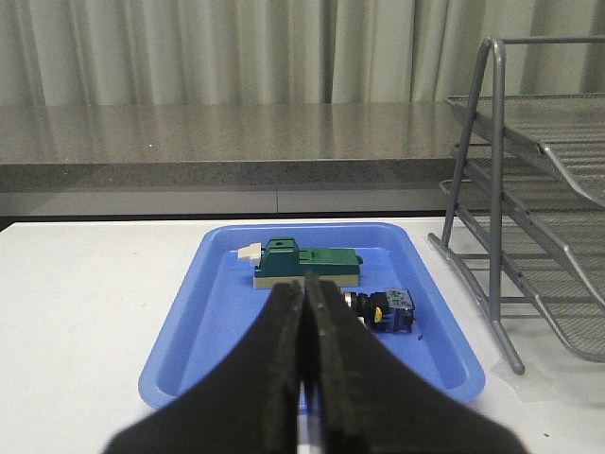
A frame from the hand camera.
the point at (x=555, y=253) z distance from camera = 0.35 meters
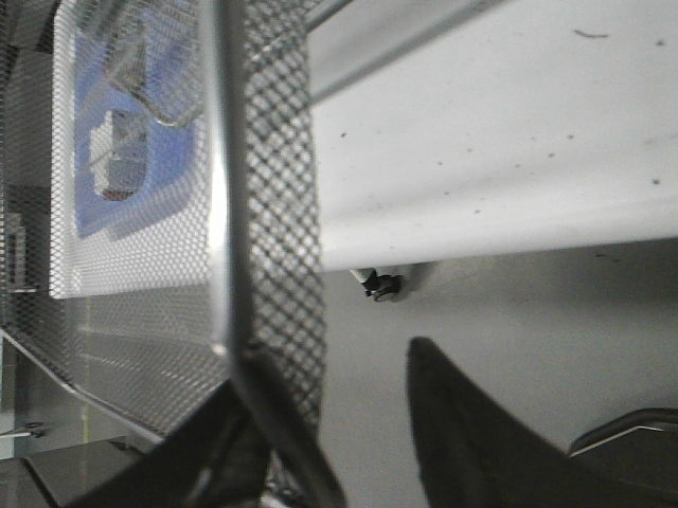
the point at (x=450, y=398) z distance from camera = 0.09 meters
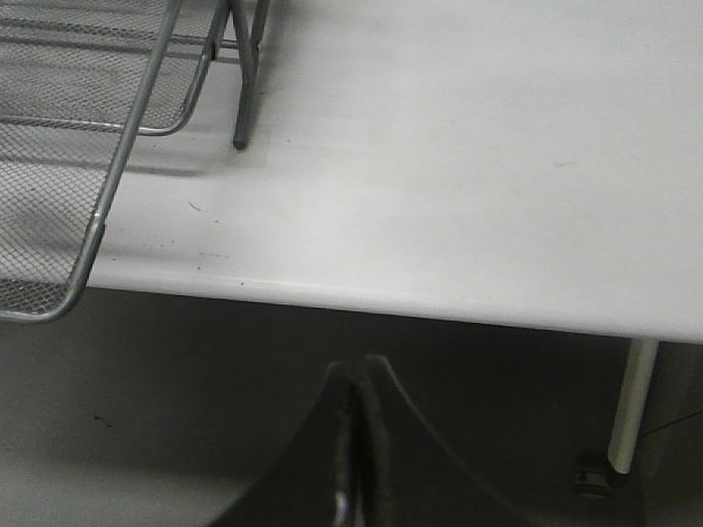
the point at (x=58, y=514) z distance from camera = 1.01 meters
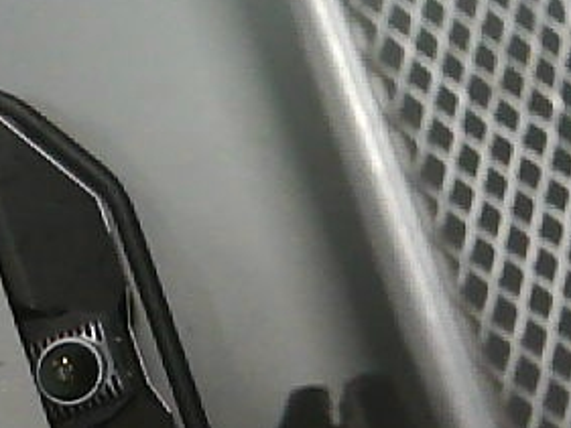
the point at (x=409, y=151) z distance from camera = 0.18 meters
